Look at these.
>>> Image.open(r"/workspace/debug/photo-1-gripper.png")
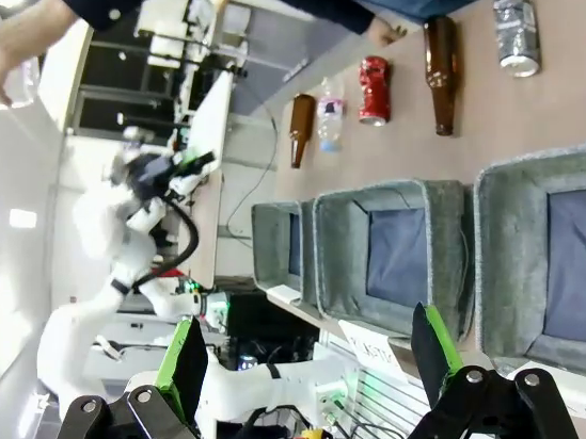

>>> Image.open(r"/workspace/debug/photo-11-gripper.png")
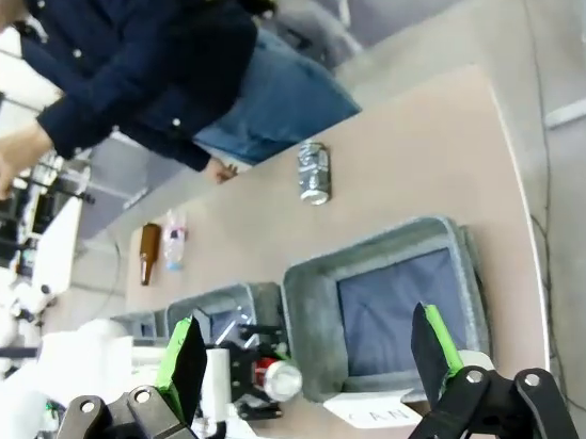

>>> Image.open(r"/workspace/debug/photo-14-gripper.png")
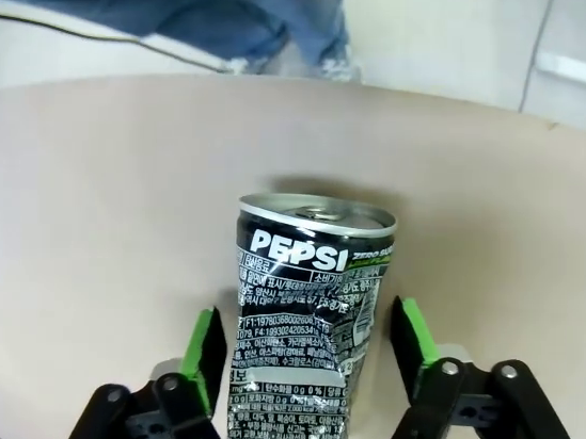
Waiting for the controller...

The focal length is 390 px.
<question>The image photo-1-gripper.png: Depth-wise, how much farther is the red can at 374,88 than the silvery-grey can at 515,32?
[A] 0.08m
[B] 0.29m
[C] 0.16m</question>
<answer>[B] 0.29m</answer>
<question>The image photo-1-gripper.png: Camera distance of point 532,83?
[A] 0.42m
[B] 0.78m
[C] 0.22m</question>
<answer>[A] 0.42m</answer>
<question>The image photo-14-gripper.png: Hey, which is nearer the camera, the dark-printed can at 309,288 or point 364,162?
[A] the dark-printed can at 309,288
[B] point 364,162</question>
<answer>[A] the dark-printed can at 309,288</answer>
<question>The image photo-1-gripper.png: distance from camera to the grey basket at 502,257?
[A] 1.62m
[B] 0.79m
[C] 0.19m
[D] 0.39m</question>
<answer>[D] 0.39m</answer>
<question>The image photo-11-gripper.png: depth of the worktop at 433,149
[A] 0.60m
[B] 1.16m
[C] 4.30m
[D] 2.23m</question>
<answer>[A] 0.60m</answer>
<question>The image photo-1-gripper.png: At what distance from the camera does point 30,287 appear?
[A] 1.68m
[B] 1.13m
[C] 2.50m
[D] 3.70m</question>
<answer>[D] 3.70m</answer>
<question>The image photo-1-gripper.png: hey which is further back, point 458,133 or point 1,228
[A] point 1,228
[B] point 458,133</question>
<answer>[A] point 1,228</answer>
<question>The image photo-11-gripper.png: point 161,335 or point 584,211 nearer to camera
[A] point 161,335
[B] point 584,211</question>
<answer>[A] point 161,335</answer>
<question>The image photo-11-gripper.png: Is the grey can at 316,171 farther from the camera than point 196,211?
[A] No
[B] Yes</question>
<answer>[A] No</answer>
